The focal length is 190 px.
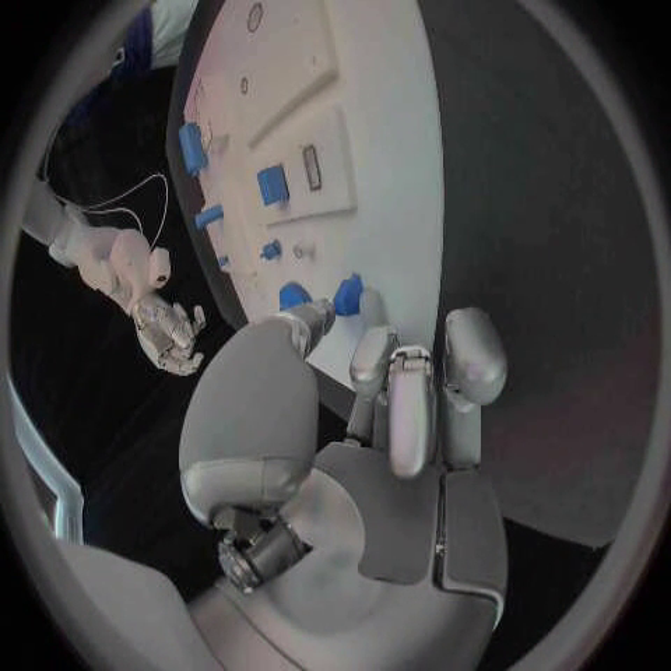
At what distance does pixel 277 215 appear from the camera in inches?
6.02

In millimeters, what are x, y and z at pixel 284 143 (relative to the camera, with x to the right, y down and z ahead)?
(-39, -113, 108)

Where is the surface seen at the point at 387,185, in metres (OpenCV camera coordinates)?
(0.028, -0.067, 0.091)

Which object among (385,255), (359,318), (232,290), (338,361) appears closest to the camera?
(385,255)

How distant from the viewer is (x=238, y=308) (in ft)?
1.448

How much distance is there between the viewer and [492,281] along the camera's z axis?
80 mm

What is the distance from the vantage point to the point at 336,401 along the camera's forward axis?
0.297m

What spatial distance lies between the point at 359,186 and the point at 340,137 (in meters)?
0.027

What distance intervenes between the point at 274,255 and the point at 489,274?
18.4 centimetres

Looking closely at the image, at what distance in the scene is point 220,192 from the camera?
208 millimetres

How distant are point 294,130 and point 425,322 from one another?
136 millimetres

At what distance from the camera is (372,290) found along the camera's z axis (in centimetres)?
13.6

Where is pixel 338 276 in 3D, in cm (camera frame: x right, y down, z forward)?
(0.1, -3.8, 15.0)

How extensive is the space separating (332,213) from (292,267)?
0.075m

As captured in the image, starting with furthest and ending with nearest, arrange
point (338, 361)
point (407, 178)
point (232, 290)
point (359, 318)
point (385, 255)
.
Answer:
point (232, 290)
point (338, 361)
point (359, 318)
point (385, 255)
point (407, 178)

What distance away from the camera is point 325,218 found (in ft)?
0.427

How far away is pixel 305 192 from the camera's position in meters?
0.119

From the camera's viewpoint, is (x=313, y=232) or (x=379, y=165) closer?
(x=379, y=165)

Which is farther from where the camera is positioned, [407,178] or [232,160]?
[232,160]

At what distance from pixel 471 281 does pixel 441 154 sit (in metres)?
0.056

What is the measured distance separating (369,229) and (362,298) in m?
0.037

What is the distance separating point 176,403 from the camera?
84.3cm

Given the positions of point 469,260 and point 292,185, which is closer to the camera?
point 469,260
